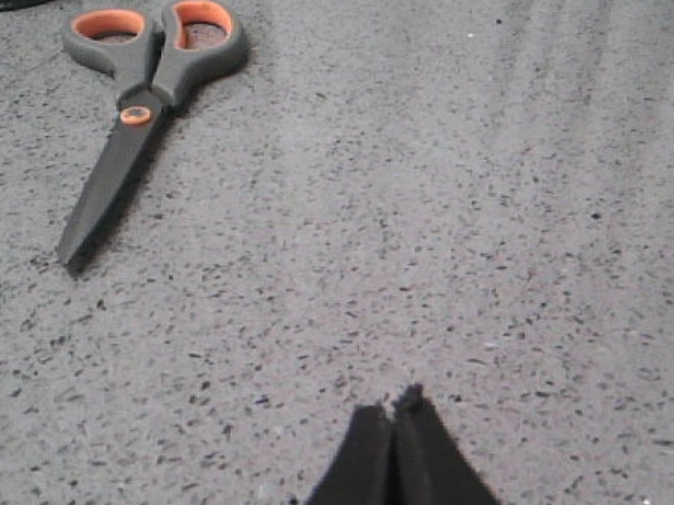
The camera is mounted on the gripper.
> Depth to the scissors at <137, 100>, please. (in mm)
288
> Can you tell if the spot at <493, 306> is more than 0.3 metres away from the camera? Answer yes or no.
No
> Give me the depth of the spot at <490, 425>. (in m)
0.167
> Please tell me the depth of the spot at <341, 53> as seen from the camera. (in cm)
34.1
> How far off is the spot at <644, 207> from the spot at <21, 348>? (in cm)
18.8
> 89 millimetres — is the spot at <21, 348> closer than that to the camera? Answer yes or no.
No
